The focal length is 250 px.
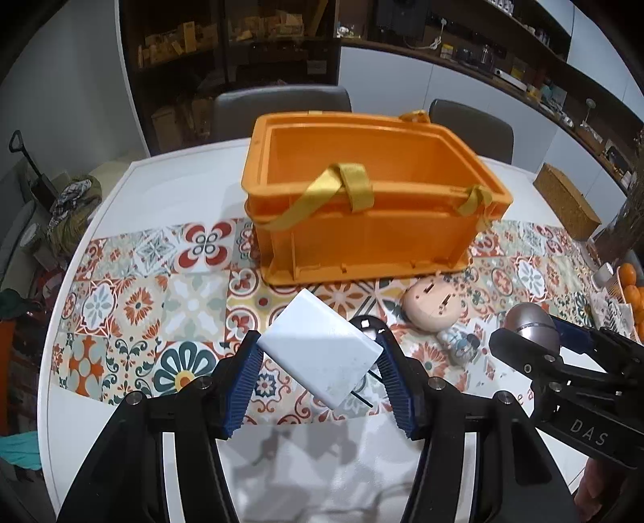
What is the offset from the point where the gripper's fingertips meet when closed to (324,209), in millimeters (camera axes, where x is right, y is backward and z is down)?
(4, -76, -89)

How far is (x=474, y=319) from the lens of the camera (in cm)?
28.5

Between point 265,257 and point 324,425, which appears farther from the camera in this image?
point 265,257

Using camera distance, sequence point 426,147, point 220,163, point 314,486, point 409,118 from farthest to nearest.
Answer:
point 220,163 → point 426,147 → point 409,118 → point 314,486

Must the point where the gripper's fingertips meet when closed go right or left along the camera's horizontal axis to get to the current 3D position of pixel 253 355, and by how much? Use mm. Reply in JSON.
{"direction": "left", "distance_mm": 27}

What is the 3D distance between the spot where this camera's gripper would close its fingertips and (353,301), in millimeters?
170

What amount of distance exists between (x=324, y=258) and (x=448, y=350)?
0.18 metres

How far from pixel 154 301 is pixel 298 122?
1.020 feet

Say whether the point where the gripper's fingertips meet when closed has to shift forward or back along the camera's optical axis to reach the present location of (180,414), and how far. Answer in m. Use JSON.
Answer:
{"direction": "back", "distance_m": 0.075}

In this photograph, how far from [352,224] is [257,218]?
8.8 centimetres

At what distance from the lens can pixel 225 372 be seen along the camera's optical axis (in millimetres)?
79

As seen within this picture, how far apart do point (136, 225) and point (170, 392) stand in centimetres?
31.1

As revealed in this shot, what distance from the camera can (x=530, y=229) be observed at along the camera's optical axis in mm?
411

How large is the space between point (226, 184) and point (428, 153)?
36.0 centimetres

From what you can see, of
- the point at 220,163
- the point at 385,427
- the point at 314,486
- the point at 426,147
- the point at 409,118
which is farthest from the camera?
the point at 220,163

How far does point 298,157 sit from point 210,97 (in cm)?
88.3

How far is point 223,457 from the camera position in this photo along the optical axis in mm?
186

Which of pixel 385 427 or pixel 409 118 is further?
pixel 409 118

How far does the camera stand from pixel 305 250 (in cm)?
26.4

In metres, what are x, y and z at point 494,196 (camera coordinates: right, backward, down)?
(0.187, -0.207, -0.082)

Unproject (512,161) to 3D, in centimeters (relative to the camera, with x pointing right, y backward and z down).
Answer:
(120.1, -106.4, -69.6)

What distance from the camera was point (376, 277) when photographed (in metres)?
0.30

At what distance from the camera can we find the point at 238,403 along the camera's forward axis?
73mm

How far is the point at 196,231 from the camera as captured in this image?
1.148 ft

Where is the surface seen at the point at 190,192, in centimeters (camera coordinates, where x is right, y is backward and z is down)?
(-24.3, -40.7, -15.4)

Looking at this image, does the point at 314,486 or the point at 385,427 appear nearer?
the point at 314,486

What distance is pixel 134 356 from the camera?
233 mm
